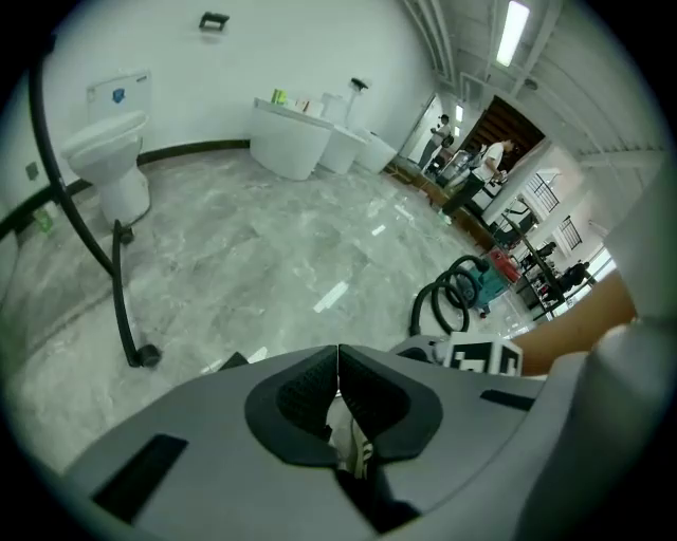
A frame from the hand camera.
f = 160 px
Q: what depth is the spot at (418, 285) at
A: It's roughly 35.2 inches from the lens.
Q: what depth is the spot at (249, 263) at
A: It's roughly 21.9 inches from the lens.
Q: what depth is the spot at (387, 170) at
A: It's roughly 112.7 inches from the lens.
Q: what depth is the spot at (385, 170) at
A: It's roughly 113.1 inches from the lens.
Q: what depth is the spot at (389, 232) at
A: It's roughly 45.5 inches from the lens.
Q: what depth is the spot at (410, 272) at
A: It's roughly 37.2 inches from the lens.
